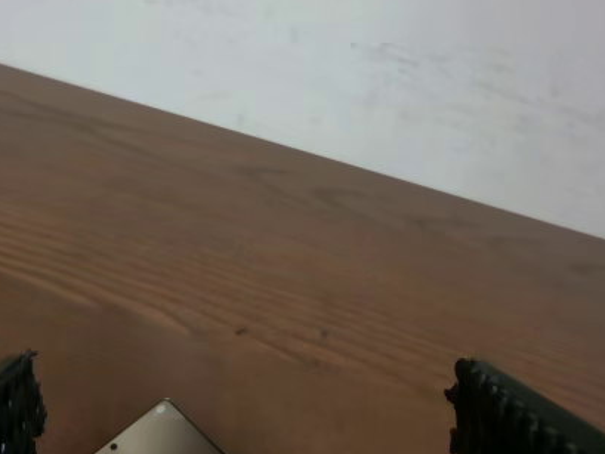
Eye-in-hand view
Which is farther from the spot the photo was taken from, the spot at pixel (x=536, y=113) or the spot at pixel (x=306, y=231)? spot at pixel (x=536, y=113)
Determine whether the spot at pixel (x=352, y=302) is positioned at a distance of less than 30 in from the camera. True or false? True.
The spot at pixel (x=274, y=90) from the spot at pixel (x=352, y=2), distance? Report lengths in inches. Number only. 5.2
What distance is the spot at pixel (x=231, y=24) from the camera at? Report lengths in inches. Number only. 21.2
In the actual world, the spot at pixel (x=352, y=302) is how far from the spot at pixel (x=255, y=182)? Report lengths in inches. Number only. 7.2
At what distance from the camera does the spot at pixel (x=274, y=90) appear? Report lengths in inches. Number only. 22.8
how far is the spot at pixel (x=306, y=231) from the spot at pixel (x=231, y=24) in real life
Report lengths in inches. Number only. 10.3
